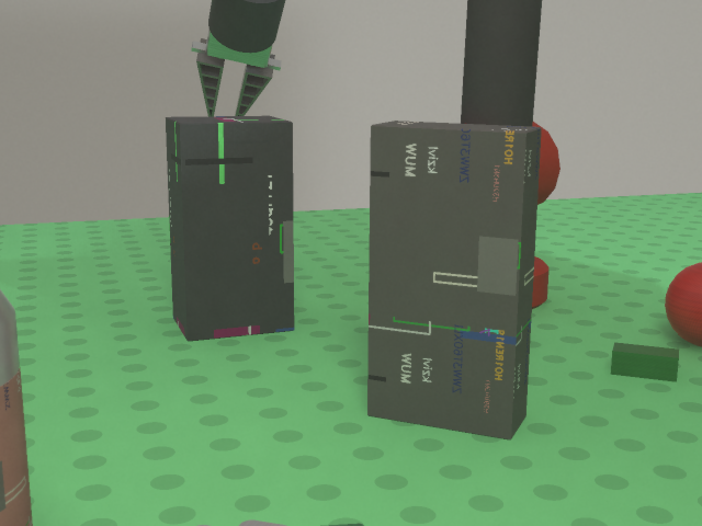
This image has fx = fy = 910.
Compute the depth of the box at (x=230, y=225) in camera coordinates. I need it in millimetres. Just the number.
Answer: 689
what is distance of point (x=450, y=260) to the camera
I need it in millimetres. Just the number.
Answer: 514
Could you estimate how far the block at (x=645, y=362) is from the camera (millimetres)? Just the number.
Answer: 620
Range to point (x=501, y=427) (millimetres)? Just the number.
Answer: 522
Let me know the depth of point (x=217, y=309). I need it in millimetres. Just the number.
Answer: 700
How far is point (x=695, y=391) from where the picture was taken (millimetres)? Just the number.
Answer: 598
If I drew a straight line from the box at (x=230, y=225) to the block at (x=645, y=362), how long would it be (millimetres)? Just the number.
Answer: 315
